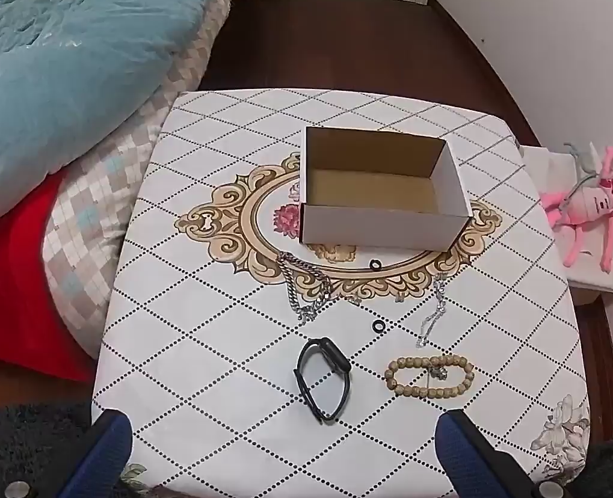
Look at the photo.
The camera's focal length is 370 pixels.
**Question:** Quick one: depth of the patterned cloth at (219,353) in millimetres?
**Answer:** 336 millimeters.

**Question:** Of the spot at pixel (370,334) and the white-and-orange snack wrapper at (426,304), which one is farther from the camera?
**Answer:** The camera can't see the white-and-orange snack wrapper from here.

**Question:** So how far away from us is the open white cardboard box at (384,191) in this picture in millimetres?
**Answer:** 448 millimeters.

